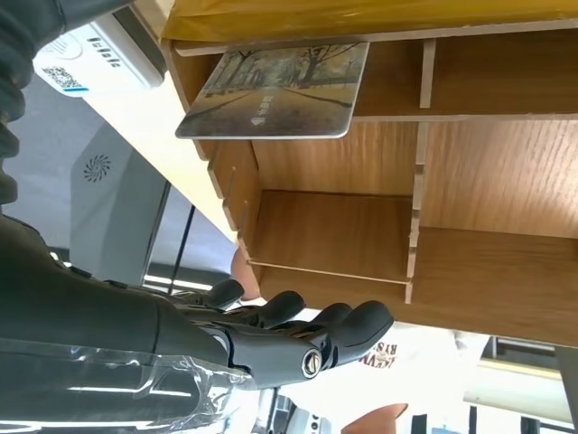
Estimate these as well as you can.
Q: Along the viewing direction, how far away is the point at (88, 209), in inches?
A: about 43.9 in
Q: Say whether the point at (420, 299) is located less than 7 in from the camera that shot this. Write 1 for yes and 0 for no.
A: 0
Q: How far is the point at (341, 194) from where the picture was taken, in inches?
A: about 10.2 in
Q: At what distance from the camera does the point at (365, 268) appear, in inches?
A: about 9.1 in
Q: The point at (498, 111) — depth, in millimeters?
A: about 143 mm
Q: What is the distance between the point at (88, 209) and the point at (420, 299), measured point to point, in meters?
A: about 1.104 m
